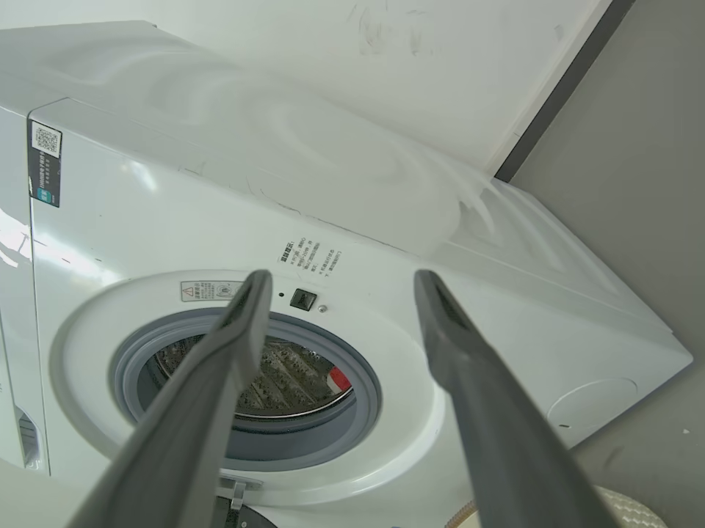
**When you look at this photo, can you tell me which of the two, the spot at pixel (466, 68) or the spot at pixel (653, 155), is positioned farther away from the camera that took it?**
spot at pixel (466, 68)

**the spot at pixel (161, 147) further from lens than the spot at pixel (675, 49)**
No.

**Let me know the depth of the spot at pixel (393, 270). (in inches) Leave out the unit.**
13.1

**Tell me which of the spot at pixel (125, 108) and the spot at pixel (565, 416) is more distant from the lens.**
spot at pixel (565, 416)

